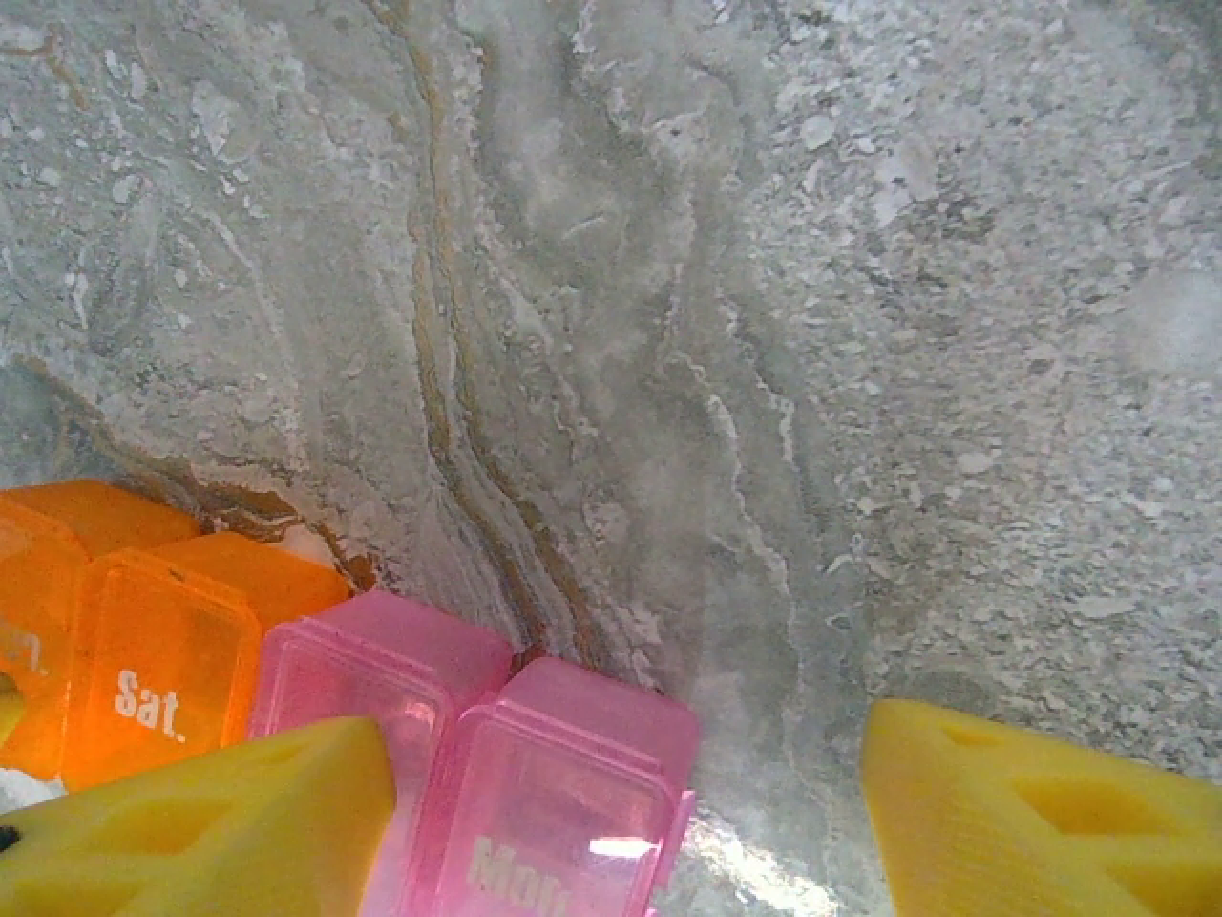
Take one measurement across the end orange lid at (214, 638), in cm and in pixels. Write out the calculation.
True size ~ 3.7 cm
Edge pixels: (73, 677), (330, 607)
Apparent size = sqrt((330 - 73)**2 + (677 - 607)**2) = 266 px
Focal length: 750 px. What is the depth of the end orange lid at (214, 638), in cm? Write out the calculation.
Depth = focal length * true size / apparent size = 750 * 3.7 / 266 = 10.4 cm
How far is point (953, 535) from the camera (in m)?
0.094
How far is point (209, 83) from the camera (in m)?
0.116
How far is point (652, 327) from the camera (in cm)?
10.1
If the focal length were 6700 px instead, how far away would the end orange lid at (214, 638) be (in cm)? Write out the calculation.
Depth = focal length * true size / apparent size = 6700 * 3.7 / 266 = 93.2 cm
